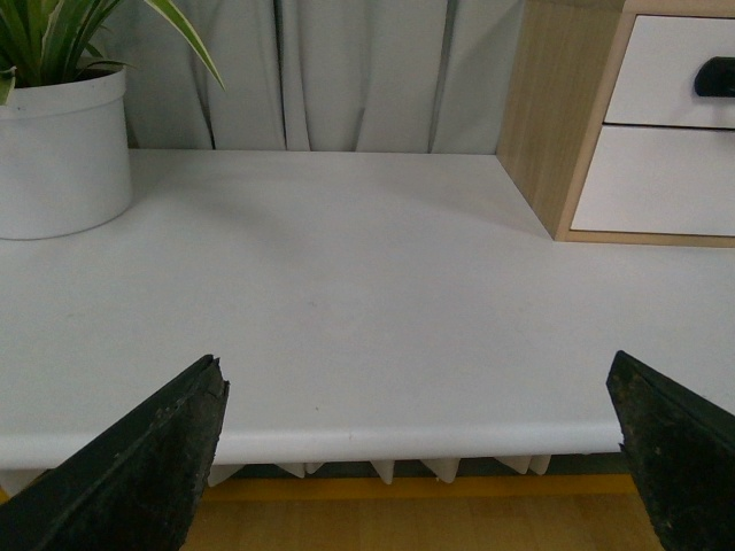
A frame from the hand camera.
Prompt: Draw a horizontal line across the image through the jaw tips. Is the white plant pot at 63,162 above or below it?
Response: Above.

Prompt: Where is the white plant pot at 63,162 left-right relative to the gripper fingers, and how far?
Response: 27.6 cm left.

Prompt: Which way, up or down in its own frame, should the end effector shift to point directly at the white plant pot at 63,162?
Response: Down.

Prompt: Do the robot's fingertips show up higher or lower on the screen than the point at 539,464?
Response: Higher.

